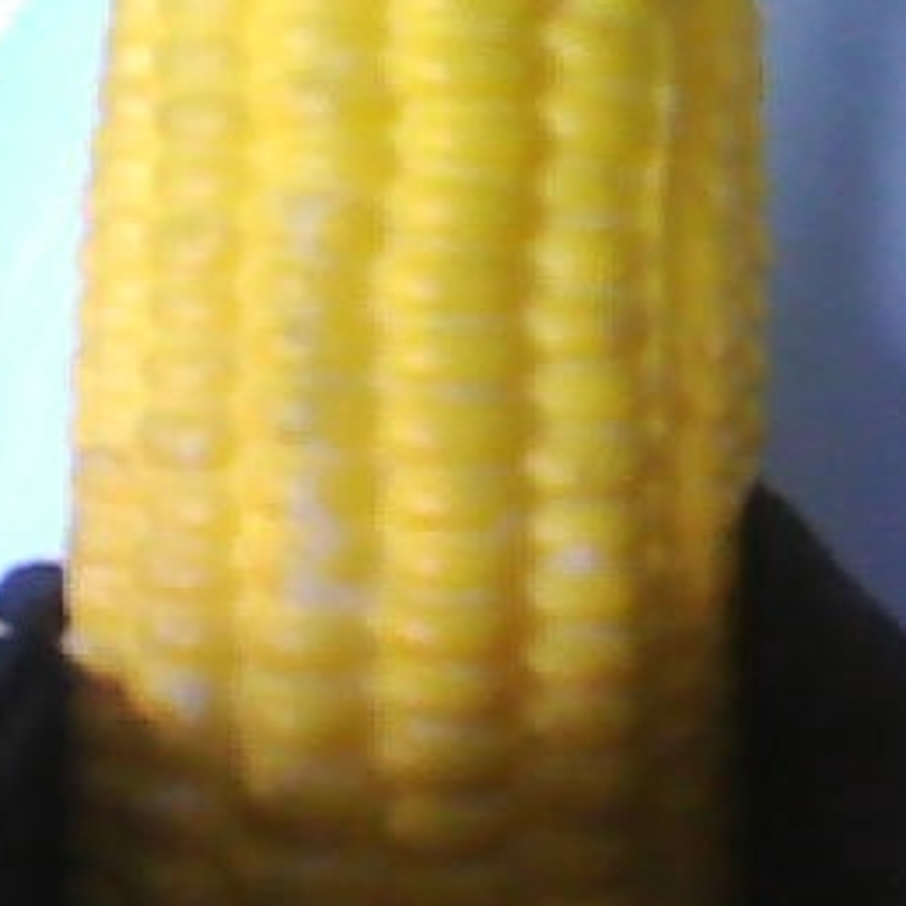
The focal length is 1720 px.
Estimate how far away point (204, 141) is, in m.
0.10
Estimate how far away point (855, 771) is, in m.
0.09
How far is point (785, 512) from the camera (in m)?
0.12
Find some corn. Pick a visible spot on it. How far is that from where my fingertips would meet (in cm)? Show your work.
Where the fingertips would meet: pixel (428, 684), depth ≈ 11.7 cm
Corn: pixel (421, 355), depth ≈ 9.6 cm
Ahead = object depth − fingertip depth = 9.6 − 11.7 = -2.1 cm
Right of the fingertips ≈ -0.1 cm
Down from the fingertips ≈ -2.4 cm
Distance = √(ahead² + right² + down²) = √((-2.1)² + (-0.1)² + (-2.4)²) = 3.2 cm
